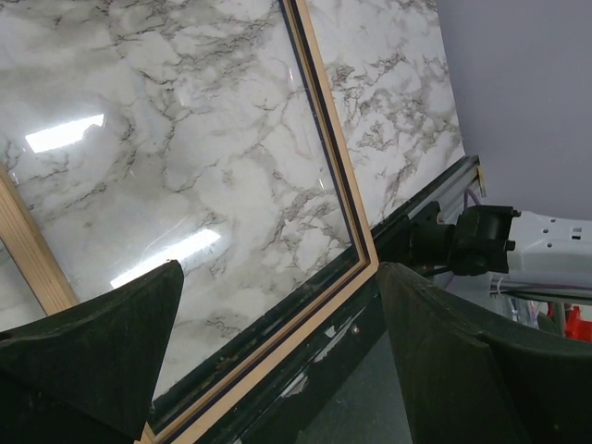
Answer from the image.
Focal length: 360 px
[request] How much farther than point (400,220) is point (487,54) from the camera in mm?
[reply] 100 millimeters
[request] depth of point (308,254) relative to point (192,167), how much more
Report lengths in mm.
[reply] 98 millimeters
[request] Say the depth of point (352,47). Report lengths in mm.
[reply] 475 millimeters
[request] i need the depth for point (476,355)
Report lengths in mm.
[reply] 73 millimeters
[request] From the camera, how far is point (312,209) in mm?
[reply] 420 millimeters
[request] What's the straight distance from point (400,220) over to point (312,209) in mm?
[reply] 187 millimeters
[request] Please determine how far apart point (308,254) and point (352,47) are. Report lengths in mm.
[reply] 281 millimeters
